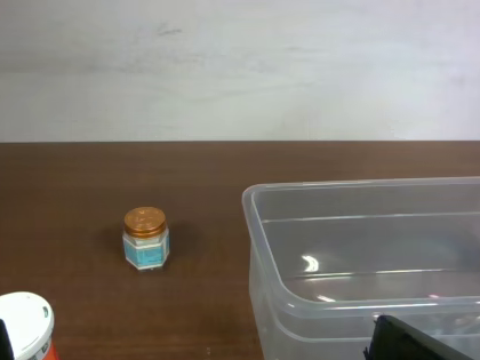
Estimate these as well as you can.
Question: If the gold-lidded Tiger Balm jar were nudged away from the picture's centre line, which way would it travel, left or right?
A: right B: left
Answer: B

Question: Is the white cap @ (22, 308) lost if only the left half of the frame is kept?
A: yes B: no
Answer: B

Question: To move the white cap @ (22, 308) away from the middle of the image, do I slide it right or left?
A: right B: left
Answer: B

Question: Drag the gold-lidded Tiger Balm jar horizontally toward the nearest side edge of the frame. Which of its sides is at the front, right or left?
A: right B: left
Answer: B

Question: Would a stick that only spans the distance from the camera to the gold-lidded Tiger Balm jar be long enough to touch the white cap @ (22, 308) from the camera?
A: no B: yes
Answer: B

